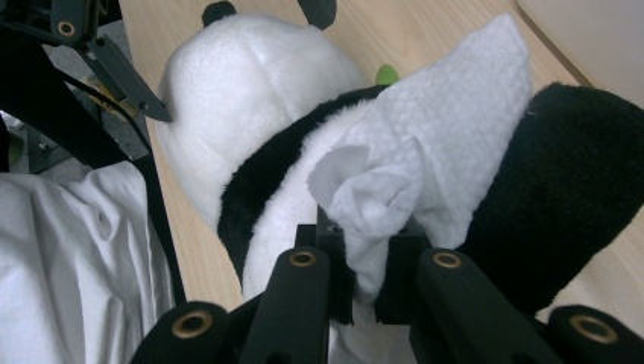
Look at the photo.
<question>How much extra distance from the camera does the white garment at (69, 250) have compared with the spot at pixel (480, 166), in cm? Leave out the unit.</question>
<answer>21.3</answer>
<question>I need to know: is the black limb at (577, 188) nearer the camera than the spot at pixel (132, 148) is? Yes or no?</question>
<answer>yes</answer>
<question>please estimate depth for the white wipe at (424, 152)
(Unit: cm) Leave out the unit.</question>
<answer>8.5</answer>
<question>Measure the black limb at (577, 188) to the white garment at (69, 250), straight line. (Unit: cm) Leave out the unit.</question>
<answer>37.4</answer>
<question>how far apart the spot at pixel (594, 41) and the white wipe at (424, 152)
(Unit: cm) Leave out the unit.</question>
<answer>21.5</answer>
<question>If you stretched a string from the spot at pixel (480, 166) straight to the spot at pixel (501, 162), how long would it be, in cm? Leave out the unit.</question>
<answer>0.7</answer>
